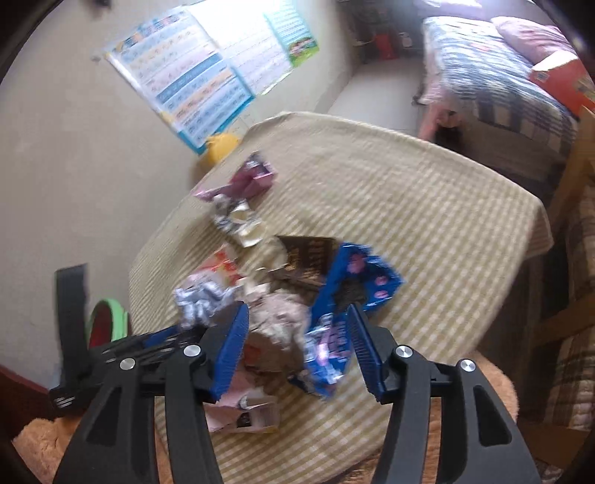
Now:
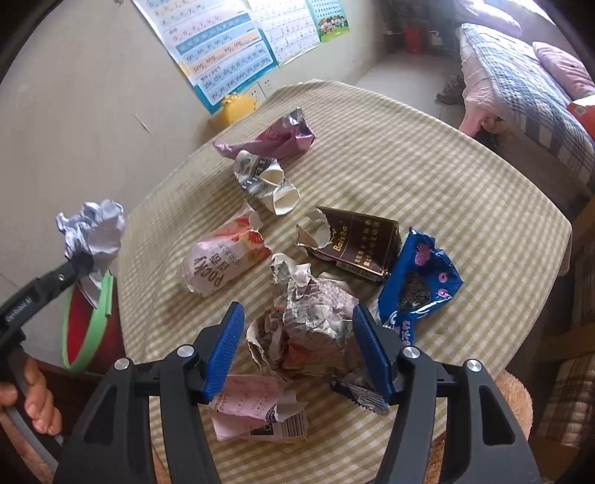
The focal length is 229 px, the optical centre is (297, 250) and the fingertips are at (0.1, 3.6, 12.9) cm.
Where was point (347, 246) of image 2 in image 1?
[301, 264]
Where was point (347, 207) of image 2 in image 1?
[302, 232]
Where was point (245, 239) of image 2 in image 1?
[222, 268]
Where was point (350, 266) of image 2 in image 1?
[300, 280]
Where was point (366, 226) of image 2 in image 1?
[311, 246]
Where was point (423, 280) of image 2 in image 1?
[361, 285]
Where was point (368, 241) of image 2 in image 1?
[316, 258]
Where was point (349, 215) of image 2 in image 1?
[299, 238]
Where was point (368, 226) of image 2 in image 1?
[313, 246]
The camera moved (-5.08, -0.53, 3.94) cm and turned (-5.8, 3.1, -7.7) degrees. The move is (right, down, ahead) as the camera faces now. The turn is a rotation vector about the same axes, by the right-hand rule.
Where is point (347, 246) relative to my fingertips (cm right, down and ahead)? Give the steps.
Match in image 1: (301, 264)
Lens distortion: small
With the camera's turn undone = (301, 264) rotated by (5.8, -3.1, 7.7) degrees = (288, 240)
Parallax in x = 288 - 347 = -59 px
Pixels from centre = 288 - 297 = -9 px
Depth = (focal length · move right - pixels from centre · move ahead) / parallax = (229 · (-5.08) - (-9) · 3.94) / (-59) = (-1163.32 - (-35.46)) / (-59) = -1127.86 / (-59) = 19.1 cm
Right of the camera = (x - centre x) · depth / focal length = (347 - 297) · 19.1 / 229 = 4.2 cm
Down from the camera = (y - centre y) · depth / focal length = (246 - 250) · 19.1 / 229 = -0.3 cm
From the fingertips = (right, down, depth) - fingertips = (4.2, -0.3, 19.1) - (0.1, 3.6, 12.9) = (4.1, -3.9, 6.2) cm
Between the fingers? no
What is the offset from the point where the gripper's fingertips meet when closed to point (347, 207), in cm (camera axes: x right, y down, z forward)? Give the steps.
Match in image 1: (302, 232)
Lens distortion: small
With the camera's turn undone = (302, 232) rotated by (5.8, -3.1, 7.7) degrees = (294, 208)
Parallax in x = 294 - 347 = -53 px
Pixels from centre = 294 - 297 = -3 px
Depth = (focal length · move right - pixels from centre · move ahead) / parallax = (229 · (-5.08) - (-3) · 3.94) / (-53) = (-1163.32 - (-11.82)) / (-53) = -1151.5 / (-53) = 21.7 cm
Right of the camera = (x - centre x) · depth / focal length = (347 - 297) · 21.7 / 229 = 4.7 cm
Down from the camera = (y - centre y) · depth / focal length = (207 - 250) · 21.7 / 229 = -4.1 cm
From the fingertips = (right, down, depth) - fingertips = (4.7, -4.1, 21.7) - (0.1, 3.6, 12.9) = (4.6, -7.7, 8.8) cm
Between the fingers? no
